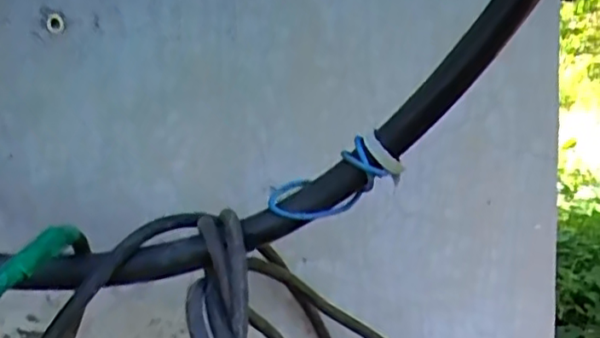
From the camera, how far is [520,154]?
494 mm

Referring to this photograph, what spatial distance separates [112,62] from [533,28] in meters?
0.292

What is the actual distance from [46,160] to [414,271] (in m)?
0.288

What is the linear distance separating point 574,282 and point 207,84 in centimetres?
137.2

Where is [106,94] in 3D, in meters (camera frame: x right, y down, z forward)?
(-0.123, -0.047, 0.390)

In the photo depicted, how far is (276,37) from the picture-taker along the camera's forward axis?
1.410ft

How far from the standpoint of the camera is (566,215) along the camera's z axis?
1.531 metres

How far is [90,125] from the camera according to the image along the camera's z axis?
39.0 centimetres

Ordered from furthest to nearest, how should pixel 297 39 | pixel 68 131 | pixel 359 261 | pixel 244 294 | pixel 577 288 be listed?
pixel 577 288
pixel 359 261
pixel 297 39
pixel 68 131
pixel 244 294

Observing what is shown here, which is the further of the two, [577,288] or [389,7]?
[577,288]

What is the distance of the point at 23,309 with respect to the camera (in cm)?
40.6

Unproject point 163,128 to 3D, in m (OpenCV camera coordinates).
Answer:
(-0.091, -0.027, 0.410)

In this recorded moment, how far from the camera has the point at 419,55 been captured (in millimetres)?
476

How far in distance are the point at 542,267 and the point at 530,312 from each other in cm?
4.0

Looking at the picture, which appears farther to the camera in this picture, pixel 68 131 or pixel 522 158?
pixel 522 158

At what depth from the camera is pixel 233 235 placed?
12.91 inches

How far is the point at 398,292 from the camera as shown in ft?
1.630

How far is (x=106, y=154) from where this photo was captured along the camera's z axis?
39.5 cm

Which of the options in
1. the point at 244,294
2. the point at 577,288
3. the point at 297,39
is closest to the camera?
the point at 244,294

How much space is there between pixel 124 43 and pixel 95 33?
1.8cm

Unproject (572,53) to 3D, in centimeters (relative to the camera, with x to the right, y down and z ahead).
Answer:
(50.0, -21.2, 113.5)

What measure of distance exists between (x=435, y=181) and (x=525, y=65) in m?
0.108
